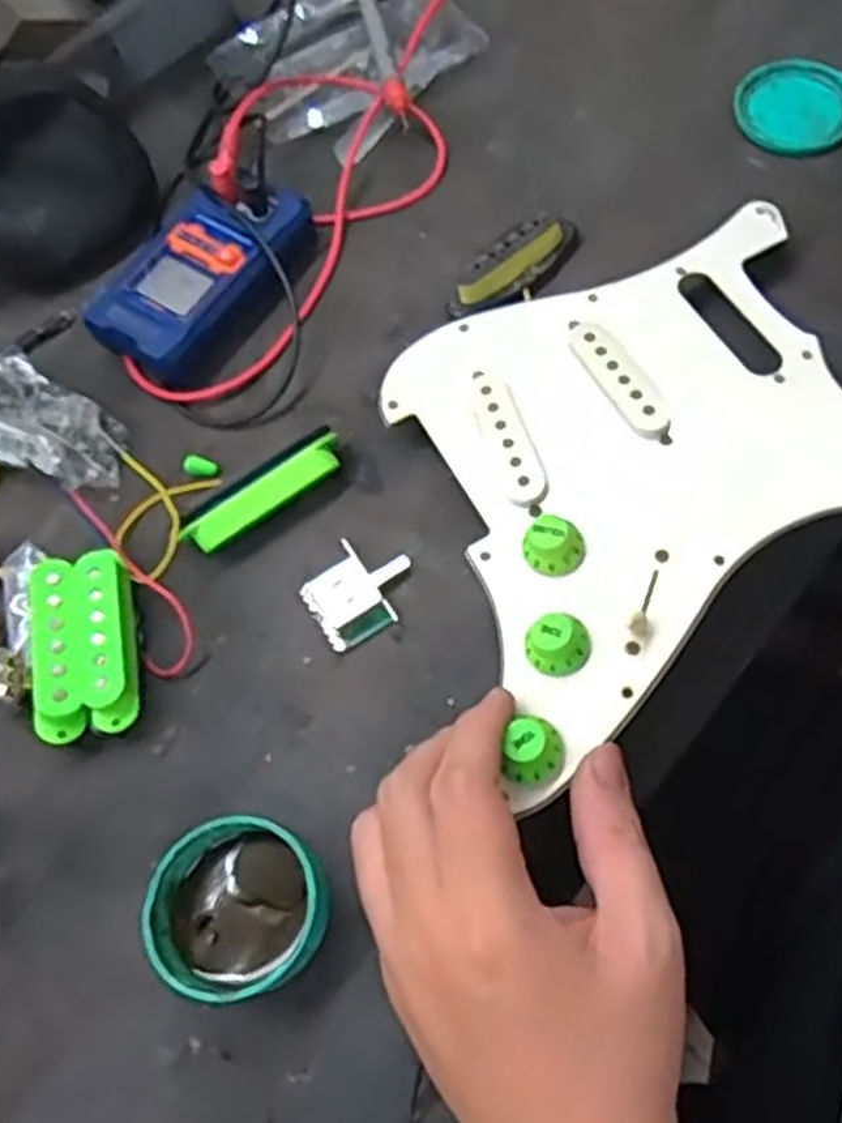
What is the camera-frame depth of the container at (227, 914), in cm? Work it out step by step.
Edges: (140, 909), (330, 909)
Real size parallel to the image plane ≈ 7.0 cm
Apparent size = 330 - 140 = 190 px
Focal length ≈ 920 px
Depth = focal length · real size / apparent size = 920 · 7.0 / 190 = 33.9 cm
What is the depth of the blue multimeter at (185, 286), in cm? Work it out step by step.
Edges: (296, 192), (142, 368)
Real size parallel to the image plane ≈ 11.5 cm
Apparent size = √((296 - 142)² + (368 - 192)²) = 234 px
Depth = focal length · real size / apparent size = 920 · 11.5 / 234 = 45.2 cm
